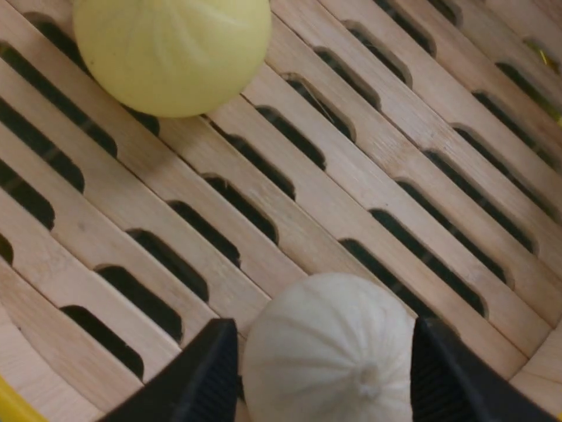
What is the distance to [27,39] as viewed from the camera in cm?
17.1

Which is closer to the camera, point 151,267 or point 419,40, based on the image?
point 151,267

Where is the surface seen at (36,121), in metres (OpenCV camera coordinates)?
(-0.075, -0.027, 0.167)

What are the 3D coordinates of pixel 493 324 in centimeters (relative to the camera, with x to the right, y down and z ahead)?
(7.0, 3.8, 17.2)

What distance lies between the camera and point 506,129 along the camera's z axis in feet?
0.607

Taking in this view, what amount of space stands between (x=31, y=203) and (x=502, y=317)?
15.3 cm

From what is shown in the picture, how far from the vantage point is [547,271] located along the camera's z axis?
17.7cm

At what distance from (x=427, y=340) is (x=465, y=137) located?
0.107m

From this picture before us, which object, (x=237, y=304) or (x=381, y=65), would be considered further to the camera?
(x=381, y=65)

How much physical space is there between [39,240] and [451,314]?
13.0 cm

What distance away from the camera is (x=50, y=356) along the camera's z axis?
0.508 feet

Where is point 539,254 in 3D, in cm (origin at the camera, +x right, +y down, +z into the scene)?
(8.9, 1.5, 17.8)

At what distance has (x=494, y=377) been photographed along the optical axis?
3.48 inches

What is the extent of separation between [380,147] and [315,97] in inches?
1.12

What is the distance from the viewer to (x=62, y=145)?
0.547 ft

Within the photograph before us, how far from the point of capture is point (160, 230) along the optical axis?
0.545 feet

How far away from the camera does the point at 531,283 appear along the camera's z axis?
176mm

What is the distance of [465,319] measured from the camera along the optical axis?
17.1 cm

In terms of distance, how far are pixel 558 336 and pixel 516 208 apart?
0.144ft

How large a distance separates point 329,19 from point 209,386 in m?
0.138

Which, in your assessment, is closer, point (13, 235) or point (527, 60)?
point (13, 235)
